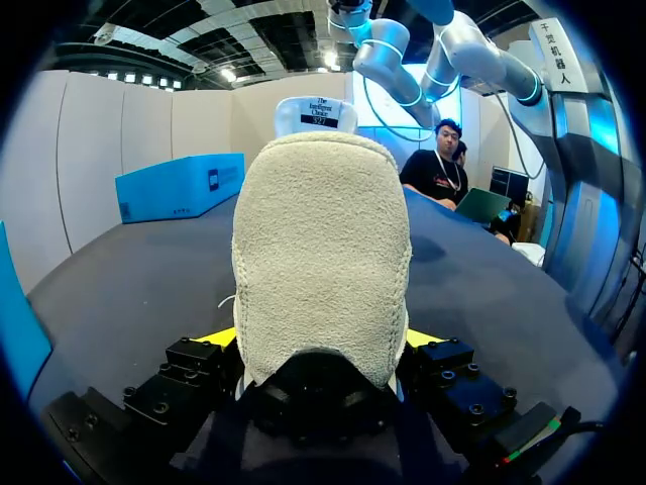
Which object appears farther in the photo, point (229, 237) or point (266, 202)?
point (229, 237)

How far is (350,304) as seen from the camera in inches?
2.39

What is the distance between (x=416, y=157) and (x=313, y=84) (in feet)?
5.024

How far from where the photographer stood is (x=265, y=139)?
2271mm

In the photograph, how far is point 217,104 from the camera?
2020 mm

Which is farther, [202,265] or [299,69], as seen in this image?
[299,69]

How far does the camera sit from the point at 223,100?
2054 millimetres

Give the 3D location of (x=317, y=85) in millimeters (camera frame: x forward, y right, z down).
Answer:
(1892, -36, -1818)

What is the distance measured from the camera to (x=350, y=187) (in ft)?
0.198

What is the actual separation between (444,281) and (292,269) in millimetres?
205

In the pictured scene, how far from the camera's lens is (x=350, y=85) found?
71.26 inches

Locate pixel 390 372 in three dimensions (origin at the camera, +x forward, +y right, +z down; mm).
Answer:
(63, 24, 44)

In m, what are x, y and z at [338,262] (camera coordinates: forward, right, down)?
(0.061, 0.005, 0.004)

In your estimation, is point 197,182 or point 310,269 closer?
point 310,269

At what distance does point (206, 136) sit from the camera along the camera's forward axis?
6.897ft

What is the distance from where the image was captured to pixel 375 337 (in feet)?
0.200

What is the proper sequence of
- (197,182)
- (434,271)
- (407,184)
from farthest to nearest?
(407,184) → (197,182) → (434,271)

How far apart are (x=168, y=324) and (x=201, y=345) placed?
0.113 m

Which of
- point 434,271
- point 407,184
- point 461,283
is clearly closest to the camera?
point 461,283

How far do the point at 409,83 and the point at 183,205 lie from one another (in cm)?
62.5

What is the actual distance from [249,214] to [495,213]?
132.3 cm

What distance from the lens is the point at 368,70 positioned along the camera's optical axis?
0.345 meters

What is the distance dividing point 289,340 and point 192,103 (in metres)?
2.903
